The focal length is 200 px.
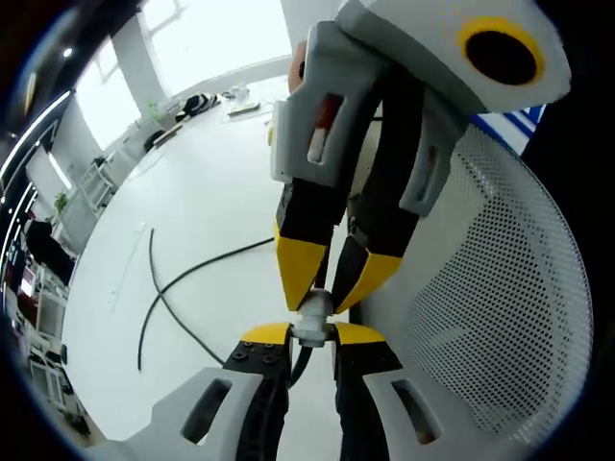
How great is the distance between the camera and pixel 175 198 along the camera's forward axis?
1.611ft

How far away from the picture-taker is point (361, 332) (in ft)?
0.28

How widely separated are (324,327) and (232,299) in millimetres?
243

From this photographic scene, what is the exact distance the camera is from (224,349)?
0.24m

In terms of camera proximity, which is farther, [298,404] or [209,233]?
[209,233]

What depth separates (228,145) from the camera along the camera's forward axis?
0.61 meters

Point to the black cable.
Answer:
(159, 295)

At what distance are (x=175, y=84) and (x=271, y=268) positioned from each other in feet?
8.87

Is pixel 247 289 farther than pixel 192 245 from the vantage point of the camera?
No

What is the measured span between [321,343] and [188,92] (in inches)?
106.14

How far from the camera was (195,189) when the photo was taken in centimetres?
48.9

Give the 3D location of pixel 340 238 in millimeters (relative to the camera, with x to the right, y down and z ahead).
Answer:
(48, 11, 324)

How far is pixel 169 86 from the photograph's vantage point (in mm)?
1538

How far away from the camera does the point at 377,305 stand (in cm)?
24.9

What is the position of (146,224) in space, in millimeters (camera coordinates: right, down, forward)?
(-485, -22, 456)

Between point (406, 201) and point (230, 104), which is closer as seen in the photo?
point (406, 201)

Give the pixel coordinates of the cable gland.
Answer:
(313,318)

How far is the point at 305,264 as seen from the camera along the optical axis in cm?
7.9

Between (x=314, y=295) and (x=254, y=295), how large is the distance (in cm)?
22.1
